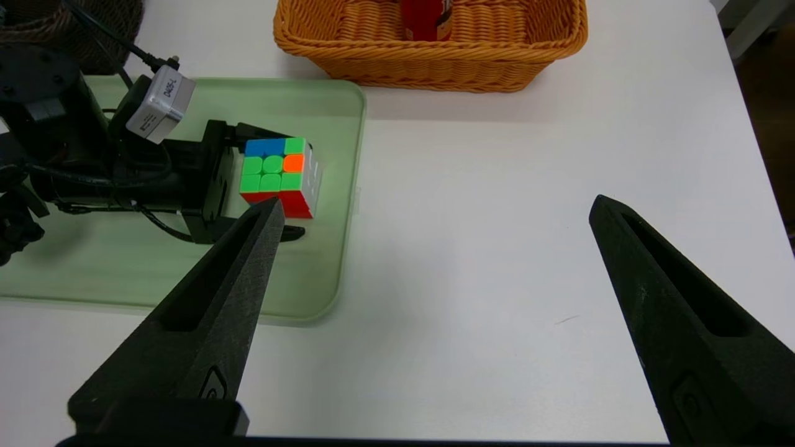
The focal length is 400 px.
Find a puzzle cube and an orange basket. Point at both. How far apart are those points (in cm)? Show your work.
Puzzle cube: at (280, 163), depth ≈ 35.8 cm
Orange basket: at (498, 67), depth ≈ 39.3 cm
Gap in the image plane ≈ 22.6 cm
Depth gap = 39.3 − 35.8 = 3.5 cm
Distance = √(gap in the image plane² + depth gap²) = √(22.6² + 3.5²) = 22.9 cm
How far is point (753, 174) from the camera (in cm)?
39.6
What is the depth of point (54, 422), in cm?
33.4
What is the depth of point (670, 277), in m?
0.086
